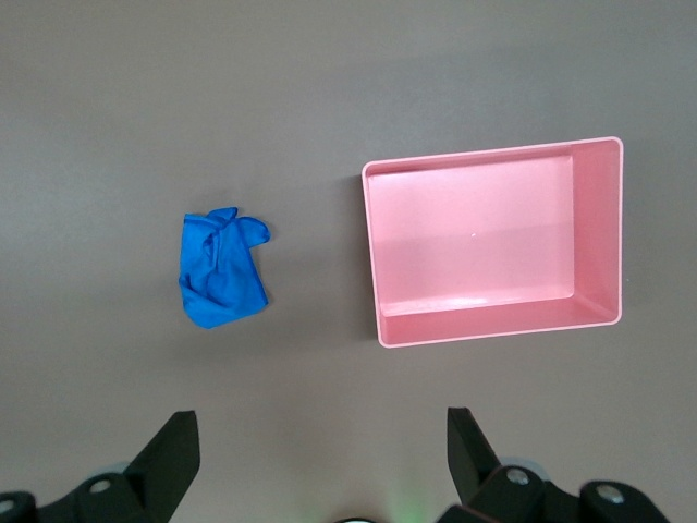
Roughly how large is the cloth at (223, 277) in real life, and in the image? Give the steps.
Real span ~ 17.7 cm
Opposite edges: (222, 324), (226, 208)
Span in the image = sqrt((226 - 222)**2 + (324 - 208)**2) = 116 px
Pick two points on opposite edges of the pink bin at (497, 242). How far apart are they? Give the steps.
Real span ~ 32.7 cm
Opposite edges: (371, 255), (620, 229)
Span in the image = sqrt((620 - 371)**2 + (255 - 229)**2) = 250 px
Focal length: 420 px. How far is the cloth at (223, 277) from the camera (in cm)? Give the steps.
Distance = focal length * real span / span in the image = 420 * 17.7 / 116 = 64.1 cm
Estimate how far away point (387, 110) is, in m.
0.590
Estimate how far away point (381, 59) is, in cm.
57.8
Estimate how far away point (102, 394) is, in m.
0.678
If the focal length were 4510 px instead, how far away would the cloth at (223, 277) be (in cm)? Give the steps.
Distance = focal length * real span / span in the image = 4510 * 17.7 / 116 = 688.2 cm
